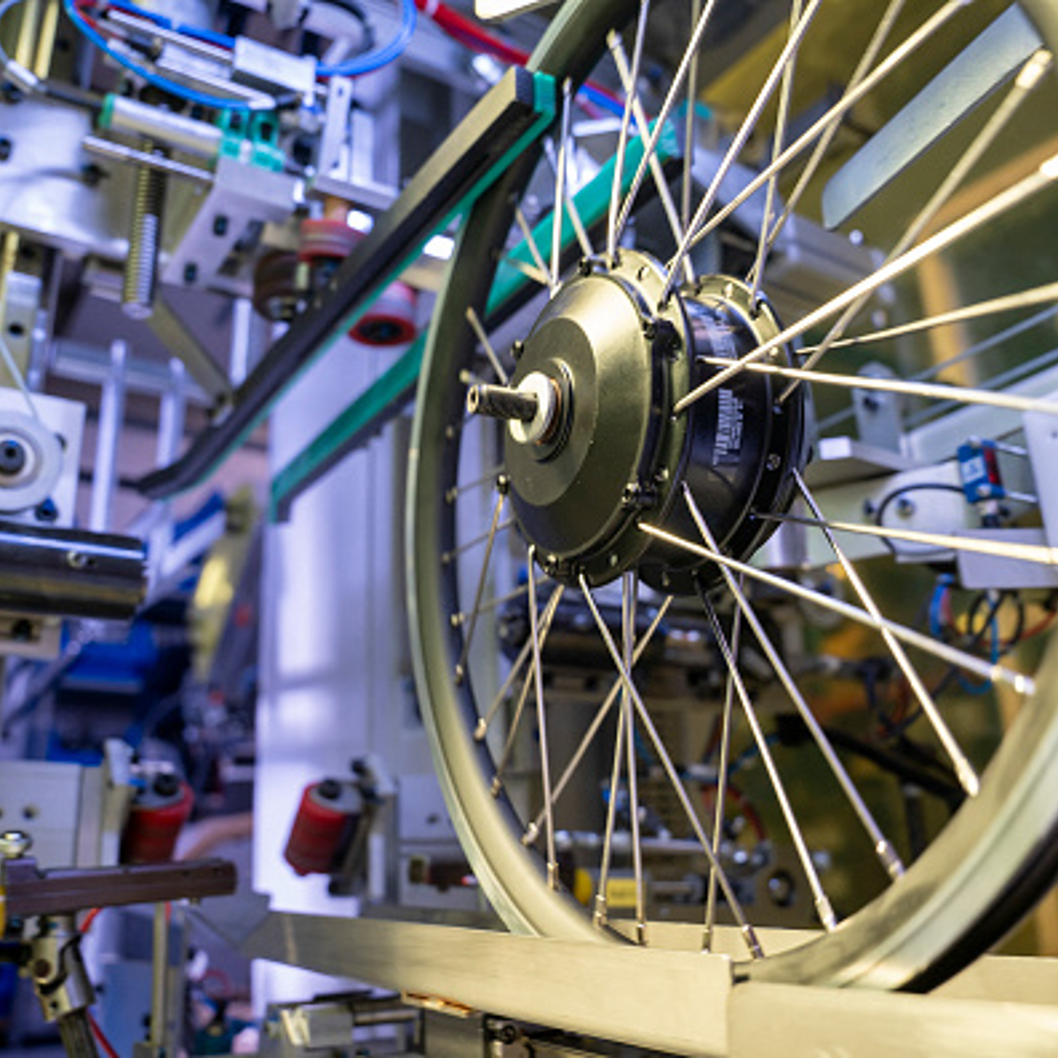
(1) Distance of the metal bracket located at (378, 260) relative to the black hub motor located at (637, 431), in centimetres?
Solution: 29.7 cm
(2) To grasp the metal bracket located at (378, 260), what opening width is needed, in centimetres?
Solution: 2.5 cm
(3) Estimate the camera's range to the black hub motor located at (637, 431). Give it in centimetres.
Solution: 49.8 cm
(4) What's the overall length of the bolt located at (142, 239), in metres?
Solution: 0.113 m
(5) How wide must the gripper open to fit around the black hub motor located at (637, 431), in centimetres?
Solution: 12.8 cm
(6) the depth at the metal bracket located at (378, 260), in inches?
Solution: 28.8 in
